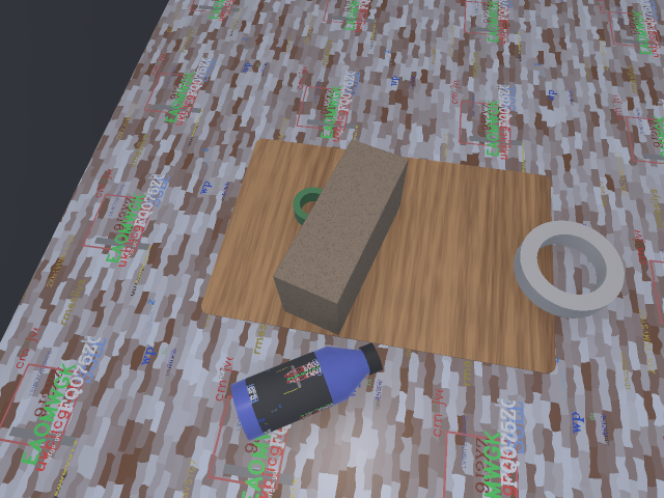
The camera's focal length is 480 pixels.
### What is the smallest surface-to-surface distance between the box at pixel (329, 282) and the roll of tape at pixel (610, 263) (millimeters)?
Around 151 millimeters

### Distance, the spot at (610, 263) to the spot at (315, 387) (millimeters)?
Around 360 millimeters

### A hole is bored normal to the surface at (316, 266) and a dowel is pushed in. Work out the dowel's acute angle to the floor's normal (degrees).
Around 0°

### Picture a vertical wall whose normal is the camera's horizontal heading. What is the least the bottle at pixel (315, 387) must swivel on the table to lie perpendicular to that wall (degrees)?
Around 71°

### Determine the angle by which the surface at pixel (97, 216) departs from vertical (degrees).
Around 90°

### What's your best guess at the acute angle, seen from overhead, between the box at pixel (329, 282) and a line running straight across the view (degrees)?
Around 65°

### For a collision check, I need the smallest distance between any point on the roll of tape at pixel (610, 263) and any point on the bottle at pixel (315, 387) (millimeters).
Around 192 millimeters

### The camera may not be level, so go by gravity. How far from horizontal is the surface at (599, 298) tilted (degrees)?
Around 0°

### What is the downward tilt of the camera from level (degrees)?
Around 62°

